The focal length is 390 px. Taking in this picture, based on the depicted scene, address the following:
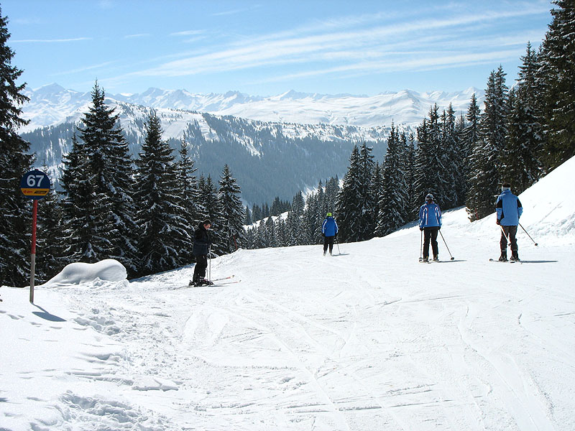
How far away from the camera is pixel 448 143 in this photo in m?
57.3

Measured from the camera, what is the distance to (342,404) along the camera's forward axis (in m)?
4.22

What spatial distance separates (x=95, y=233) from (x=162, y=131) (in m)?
9.60

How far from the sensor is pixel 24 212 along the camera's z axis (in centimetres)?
2042

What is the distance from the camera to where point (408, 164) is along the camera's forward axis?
6406cm

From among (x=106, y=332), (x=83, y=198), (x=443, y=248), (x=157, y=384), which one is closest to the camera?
(x=157, y=384)

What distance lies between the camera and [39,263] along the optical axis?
25.0m

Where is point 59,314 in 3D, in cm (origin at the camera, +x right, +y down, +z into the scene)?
(-382, 167, 654)

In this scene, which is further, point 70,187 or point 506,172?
point 506,172

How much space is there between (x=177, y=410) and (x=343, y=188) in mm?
46527

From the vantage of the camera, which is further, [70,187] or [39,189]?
[70,187]

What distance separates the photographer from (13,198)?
60.5 ft

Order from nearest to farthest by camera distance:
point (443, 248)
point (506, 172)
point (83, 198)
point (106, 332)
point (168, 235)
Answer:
point (106, 332) → point (443, 248) → point (83, 198) → point (168, 235) → point (506, 172)

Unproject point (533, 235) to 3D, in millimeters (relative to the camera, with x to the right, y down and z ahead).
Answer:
(9319, 748, 14781)

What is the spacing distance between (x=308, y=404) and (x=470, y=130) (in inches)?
2550

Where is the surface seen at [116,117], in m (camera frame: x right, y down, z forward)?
(-12.00, -6.90, 27.45)

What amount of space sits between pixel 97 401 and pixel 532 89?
40.8 metres

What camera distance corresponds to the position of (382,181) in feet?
166

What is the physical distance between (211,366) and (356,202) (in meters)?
45.5

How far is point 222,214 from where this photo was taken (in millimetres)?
43344

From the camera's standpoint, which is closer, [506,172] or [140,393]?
[140,393]

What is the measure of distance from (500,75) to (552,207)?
45.0 meters

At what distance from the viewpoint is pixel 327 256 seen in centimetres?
1794
